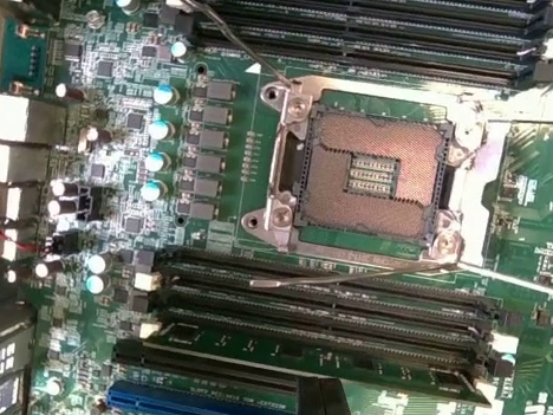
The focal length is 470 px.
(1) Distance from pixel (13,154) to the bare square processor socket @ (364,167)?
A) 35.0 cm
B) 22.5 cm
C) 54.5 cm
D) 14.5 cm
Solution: D) 14.5 cm
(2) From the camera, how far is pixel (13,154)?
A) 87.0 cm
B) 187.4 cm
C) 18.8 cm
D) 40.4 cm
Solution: C) 18.8 cm
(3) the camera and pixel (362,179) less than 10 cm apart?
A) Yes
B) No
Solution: B) No
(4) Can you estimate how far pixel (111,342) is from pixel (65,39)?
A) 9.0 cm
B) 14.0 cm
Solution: B) 14.0 cm
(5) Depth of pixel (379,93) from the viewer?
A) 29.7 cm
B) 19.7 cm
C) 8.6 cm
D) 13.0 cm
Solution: B) 19.7 cm
